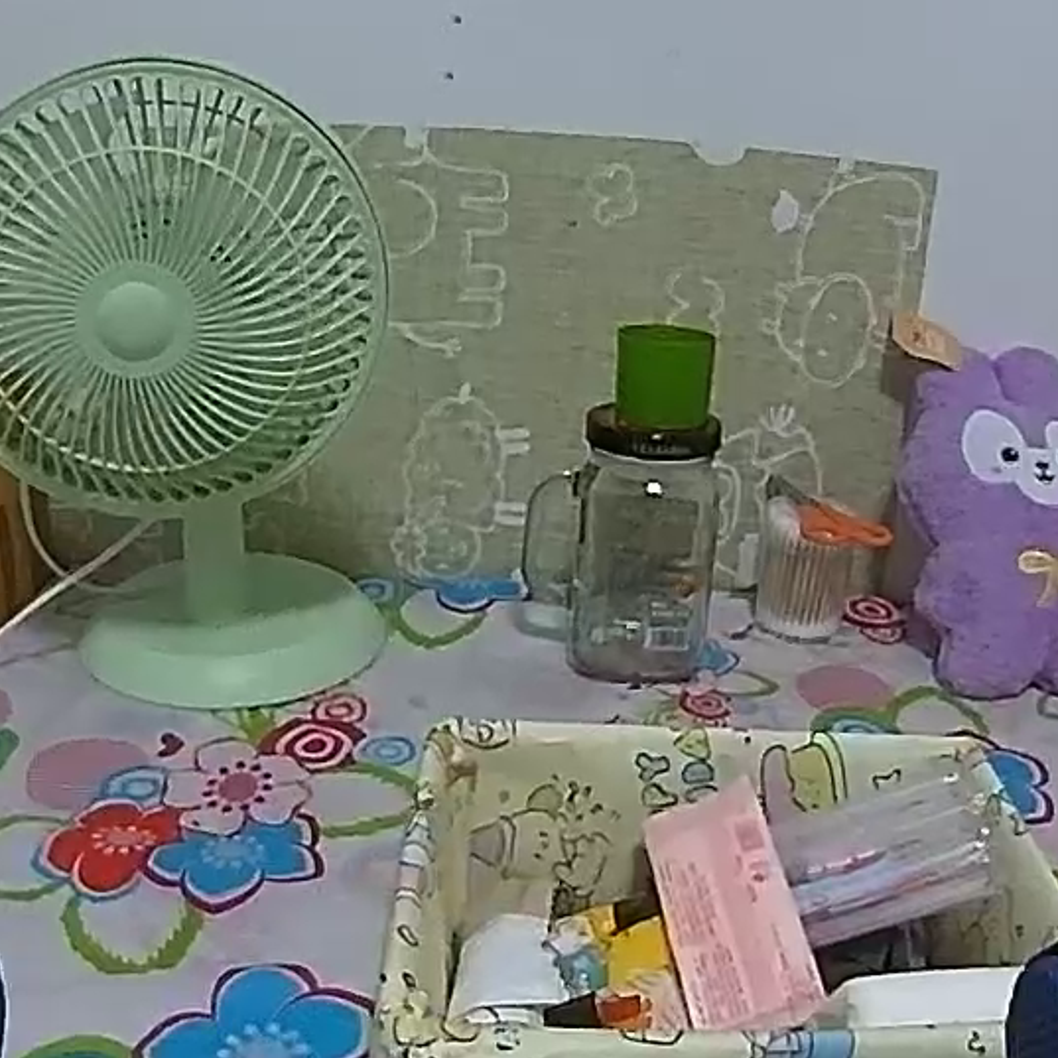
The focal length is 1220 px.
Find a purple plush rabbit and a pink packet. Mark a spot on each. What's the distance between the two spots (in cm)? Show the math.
Purple plush rabbit: pixel (1003, 473), depth ≈ 64.9 cm
Pink packet: pixel (741, 952), depth ≈ 33.9 cm
Gap across the image ≈ 27.6 cm
Depth gap = 64.9 - 33.9 = 31.0 cm
Distance = √(gap across the image² + depth gap²) = √(27.6² + 31.0²) = 41.5 cm
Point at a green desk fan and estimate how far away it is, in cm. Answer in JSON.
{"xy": [150, 259], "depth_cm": 48.0}
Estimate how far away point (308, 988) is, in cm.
41.8
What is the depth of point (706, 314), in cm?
71.8
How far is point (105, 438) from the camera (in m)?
0.51
